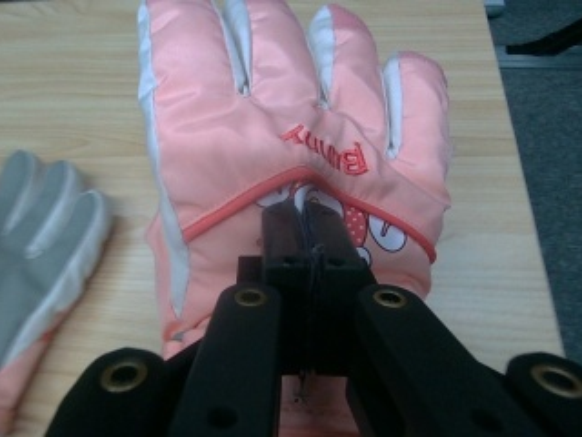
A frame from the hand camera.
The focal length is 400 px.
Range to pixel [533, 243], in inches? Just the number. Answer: 8.8
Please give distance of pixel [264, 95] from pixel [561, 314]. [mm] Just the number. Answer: 881
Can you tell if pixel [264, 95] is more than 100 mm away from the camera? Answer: yes
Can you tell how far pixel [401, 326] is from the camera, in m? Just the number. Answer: 0.065
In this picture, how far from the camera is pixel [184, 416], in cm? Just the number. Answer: 4.7
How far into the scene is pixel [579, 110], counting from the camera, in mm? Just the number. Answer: 1033
